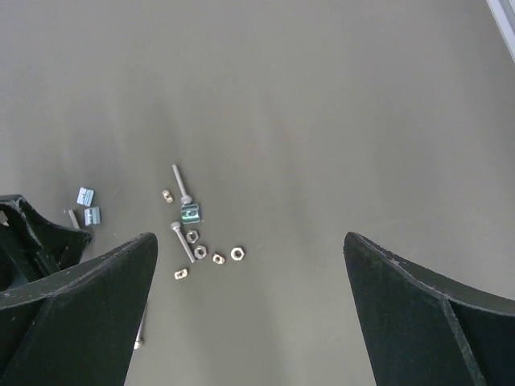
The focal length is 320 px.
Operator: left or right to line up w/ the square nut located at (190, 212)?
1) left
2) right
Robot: 1
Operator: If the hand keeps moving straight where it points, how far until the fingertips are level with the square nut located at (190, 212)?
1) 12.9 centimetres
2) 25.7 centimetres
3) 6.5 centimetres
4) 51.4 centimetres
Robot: 1
